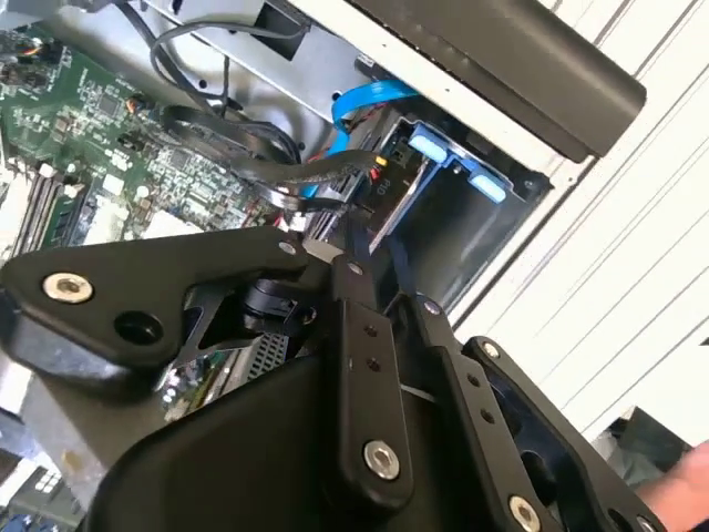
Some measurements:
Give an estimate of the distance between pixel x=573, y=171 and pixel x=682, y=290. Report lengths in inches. As the crow flies, pixel x=573, y=171 to pixel x=682, y=290 is 11.3 in.
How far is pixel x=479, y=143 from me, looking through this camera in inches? The camera is separated from pixel x=479, y=143 by 7.1 in.
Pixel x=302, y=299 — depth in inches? Pixel x=302, y=299 is at a depth of 4.4 in.
